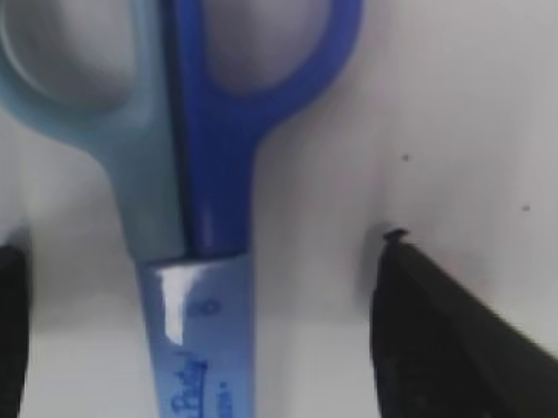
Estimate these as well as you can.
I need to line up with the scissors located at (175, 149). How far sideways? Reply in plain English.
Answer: 0.4cm left.
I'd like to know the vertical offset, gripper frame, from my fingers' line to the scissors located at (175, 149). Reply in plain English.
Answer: About 2.7cm up.
